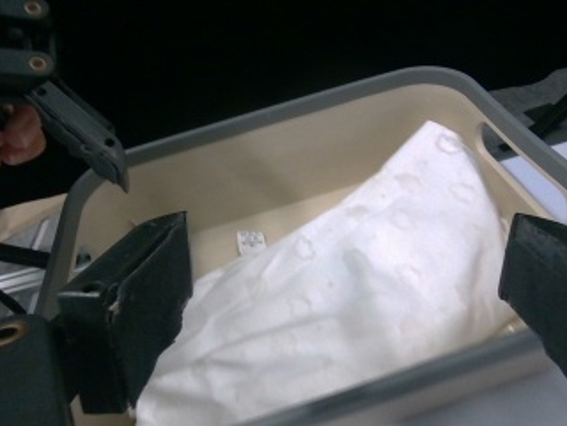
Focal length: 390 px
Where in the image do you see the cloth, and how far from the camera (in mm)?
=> (358,284), 220 mm
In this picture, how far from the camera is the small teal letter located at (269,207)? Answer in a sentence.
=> I can't tell, because I don't see any small teal letter.
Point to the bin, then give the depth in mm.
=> (287,105), 263 mm
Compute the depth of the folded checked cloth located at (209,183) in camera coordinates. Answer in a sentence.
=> The camera can't see the folded checked cloth from here.
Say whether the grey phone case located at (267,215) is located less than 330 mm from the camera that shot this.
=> I don't see the grey phone case anywhere in the frame.
